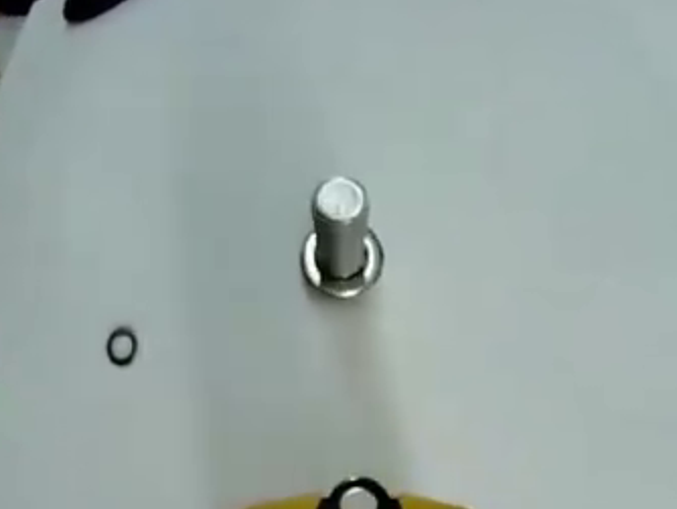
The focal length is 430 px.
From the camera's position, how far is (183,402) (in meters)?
0.17

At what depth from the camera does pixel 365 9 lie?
27.5 cm

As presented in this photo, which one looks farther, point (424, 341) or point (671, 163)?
point (671, 163)

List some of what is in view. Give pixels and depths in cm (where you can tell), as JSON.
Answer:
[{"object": "washer", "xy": [361, 507]}, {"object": "large upright bolt", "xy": [341, 236], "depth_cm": 14.5}]

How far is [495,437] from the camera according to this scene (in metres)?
0.17

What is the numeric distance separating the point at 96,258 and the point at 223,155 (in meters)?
0.09

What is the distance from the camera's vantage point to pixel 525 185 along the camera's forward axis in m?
0.22

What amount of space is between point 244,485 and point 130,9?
36.2 cm

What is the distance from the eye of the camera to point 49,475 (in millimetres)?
159

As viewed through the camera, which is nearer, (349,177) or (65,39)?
(349,177)

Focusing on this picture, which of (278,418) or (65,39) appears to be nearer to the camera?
(278,418)

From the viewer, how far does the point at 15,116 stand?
25.2 cm

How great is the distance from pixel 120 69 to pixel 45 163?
0.08 m

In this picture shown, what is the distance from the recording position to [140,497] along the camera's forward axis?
15.8cm

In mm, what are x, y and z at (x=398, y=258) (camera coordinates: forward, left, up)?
(200, -28, -2)

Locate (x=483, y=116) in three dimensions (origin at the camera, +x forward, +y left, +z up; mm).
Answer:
(235, -84, 83)

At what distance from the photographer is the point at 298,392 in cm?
17.7
